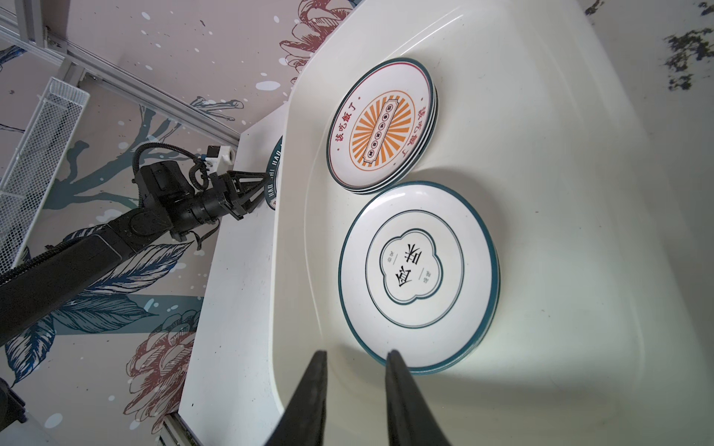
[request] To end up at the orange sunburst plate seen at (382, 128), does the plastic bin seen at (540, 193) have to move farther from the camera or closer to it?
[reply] farther
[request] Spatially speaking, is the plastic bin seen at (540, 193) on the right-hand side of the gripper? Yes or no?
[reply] yes
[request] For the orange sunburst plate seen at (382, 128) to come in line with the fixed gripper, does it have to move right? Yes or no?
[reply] no
